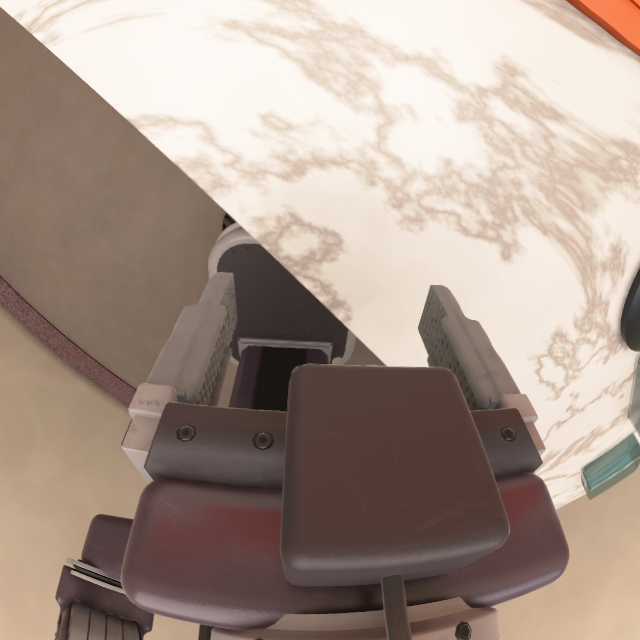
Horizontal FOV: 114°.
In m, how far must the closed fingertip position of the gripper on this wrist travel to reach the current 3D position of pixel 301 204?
0.073

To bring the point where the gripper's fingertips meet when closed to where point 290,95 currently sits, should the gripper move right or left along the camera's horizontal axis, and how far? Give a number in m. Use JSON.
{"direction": "left", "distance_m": 0.023}

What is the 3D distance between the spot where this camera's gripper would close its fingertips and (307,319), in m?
0.699

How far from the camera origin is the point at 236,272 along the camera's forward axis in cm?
76.8

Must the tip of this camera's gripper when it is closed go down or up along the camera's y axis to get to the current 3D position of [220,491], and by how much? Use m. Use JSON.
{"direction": "down", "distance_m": 0.043}

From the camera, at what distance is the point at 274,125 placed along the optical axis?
0.162m

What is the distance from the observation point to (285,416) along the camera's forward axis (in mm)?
72

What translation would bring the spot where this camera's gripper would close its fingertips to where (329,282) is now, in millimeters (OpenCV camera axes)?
(1, -17, 67)

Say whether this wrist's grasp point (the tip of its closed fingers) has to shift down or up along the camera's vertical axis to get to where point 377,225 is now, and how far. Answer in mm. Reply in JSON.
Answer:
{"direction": "up", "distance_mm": 52}

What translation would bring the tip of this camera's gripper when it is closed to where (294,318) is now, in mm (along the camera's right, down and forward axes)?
(-73, 5, 695)

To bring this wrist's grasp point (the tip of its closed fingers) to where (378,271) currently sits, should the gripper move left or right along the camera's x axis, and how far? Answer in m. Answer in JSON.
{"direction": "right", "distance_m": 0.035}

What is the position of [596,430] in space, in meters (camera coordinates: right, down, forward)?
(0.486, 0.194, 0.396)

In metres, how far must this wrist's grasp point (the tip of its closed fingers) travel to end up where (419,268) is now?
0.093

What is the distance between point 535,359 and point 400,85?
0.919 feet

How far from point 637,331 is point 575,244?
0.556 ft

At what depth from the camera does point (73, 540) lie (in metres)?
0.852

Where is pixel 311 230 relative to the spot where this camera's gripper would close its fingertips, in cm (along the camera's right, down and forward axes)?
(-1.1, -4.9, 4.4)

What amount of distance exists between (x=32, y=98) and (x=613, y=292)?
151.2 cm

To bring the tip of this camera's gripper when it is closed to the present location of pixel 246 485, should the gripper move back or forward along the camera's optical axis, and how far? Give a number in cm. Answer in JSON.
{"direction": "back", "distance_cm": 9.9}

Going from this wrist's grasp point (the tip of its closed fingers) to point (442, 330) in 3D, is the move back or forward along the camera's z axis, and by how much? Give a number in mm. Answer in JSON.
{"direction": "back", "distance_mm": 22}
